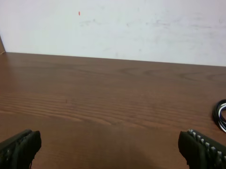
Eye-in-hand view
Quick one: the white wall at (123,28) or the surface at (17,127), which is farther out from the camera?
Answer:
the white wall at (123,28)
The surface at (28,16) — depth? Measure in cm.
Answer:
57.0 cm
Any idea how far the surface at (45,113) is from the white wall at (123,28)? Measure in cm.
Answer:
39.1 cm
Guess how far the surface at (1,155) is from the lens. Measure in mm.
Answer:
62 mm
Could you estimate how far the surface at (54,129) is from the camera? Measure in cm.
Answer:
30.6 cm
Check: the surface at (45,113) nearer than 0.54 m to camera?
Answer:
yes
